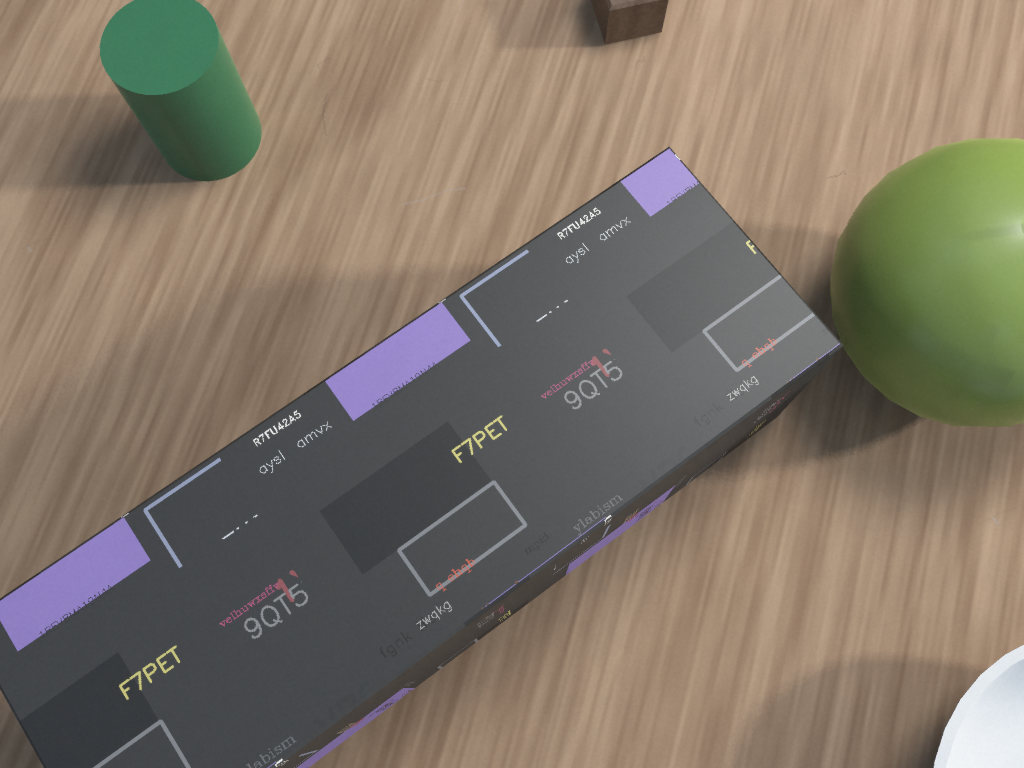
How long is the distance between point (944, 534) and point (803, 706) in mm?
68

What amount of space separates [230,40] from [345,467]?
0.630 ft

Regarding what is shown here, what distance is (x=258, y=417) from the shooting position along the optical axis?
1.046 feet

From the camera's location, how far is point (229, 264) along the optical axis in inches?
13.14

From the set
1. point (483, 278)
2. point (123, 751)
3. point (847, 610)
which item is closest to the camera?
point (123, 751)

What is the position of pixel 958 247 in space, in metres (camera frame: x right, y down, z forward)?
(0.112, -0.034, 0.257)

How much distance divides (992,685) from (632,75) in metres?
0.222

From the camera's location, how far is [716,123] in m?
0.347

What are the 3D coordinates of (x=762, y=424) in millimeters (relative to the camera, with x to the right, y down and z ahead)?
(74, 12, 301)

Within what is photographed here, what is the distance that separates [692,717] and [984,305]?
0.138 metres

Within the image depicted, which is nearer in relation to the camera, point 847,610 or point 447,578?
point 447,578

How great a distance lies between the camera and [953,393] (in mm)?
269

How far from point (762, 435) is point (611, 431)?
9.0cm

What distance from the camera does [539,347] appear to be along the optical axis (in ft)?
0.821

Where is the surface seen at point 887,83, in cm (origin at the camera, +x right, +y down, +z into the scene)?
(12.9, -10.3, 35.1)

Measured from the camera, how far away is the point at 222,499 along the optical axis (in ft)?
0.788

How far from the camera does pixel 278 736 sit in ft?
0.737

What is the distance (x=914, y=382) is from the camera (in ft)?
0.897

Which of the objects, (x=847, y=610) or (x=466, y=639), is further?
(x=847, y=610)

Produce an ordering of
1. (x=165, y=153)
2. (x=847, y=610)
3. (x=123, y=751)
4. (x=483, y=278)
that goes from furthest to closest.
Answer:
(x=165, y=153) → (x=847, y=610) → (x=483, y=278) → (x=123, y=751)

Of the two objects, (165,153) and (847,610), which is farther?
(165,153)

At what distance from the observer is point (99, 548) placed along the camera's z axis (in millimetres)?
237

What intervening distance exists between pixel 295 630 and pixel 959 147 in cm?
21.2
